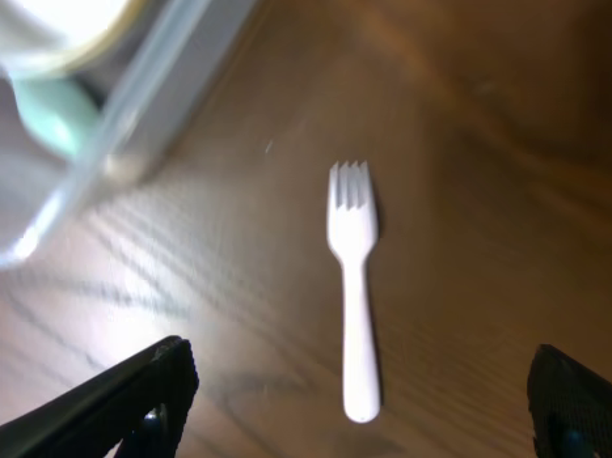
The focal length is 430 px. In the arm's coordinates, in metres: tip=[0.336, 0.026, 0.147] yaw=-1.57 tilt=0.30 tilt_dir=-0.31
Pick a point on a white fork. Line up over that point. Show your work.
White fork: pixel (351, 211)
Where the gripper would land: (331, 246)
Offset right in the picture ≈ 0.011 m
Offset up in the picture ≈ 0.020 m
Picture right, in the arm's axes = (cos(yaw), sin(yaw)) = (cos(-1.57), sin(-1.57)) = (0.001, -1.000)
Picture up, in the arm's axes = (-sin(yaw), cos(yaw)) = (1.000, 0.001)
Move = offset right · picture right + offset up · picture up = 0.011 · (0.001, -1.000) + 0.020 · (1.000, 0.001) = (0.020, -0.011) m
Goal = tip + move = (0.336, 0.026) + (0.020, -0.011) = (0.356, 0.015) m
Distance to move = √(0.020² + (-0.011)²) = 0.023 m
Lined up before the move (within 0.02 m)? 0.023 ≥ 0.02, so no
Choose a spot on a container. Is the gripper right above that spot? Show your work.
Container: pixel (13, 189)
Where the gripper would land: (331, 246)
Offset right in the picture ≈ -0.173 m
Offset up in the picture ≈ 0.031 m
Picture right, in the arm's axes = (cos(yaw), sin(yaw)) = (cos(-1.57), sin(-1.57)) = (0.001, -1.000)
Picture up, in the arm's axes = (-sin(yaw), cos(yaw)) = (1.000, 0.001)
Move = offset right · picture right + offset up · picture up = -0.173 · (0.001, -1.000) + 0.031 · (1.000, 0.001) = (0.031, 0.173) m
Goal = tip + move = (0.336, 0.026) + (0.031, 0.173) = (0.367, 0.199) m
Distance to move = √(0.031² + 0.173²) = 0.176 m
Lined up (within 0.02 m)? 0.176 ≥ 0.02, so no
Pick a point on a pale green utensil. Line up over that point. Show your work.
Pale green utensil: pixel (58, 109)
Where the gripper would land: (331, 246)
Offset right in the picture ≈ -0.141 m
Offset up in the picture ≈ 0.073 m
Picture right, in the arm's axes = (cos(yaw), sin(yaw)) = (cos(-1.57), sin(-1.57)) = (0.001, -1.000)
Picture up, in the arm's axes = (-sin(yaw), cos(yaw)) = (1.000, 0.001)
Move = offset right · picture right + offset up · picture up = -0.141 · (0.001, -1.000) + 0.073 · (1.000, 0.001) = (0.073, 0.141) m
Goal = tip + move = (0.336, 0.026) + (0.073, 0.141) = (0.409, 0.167) m
Distance to move = √(0.073² + 0.141²) = 0.159 m
Lined up before the move (within 0.02 m)? 0.159 ≥ 0.02, so no
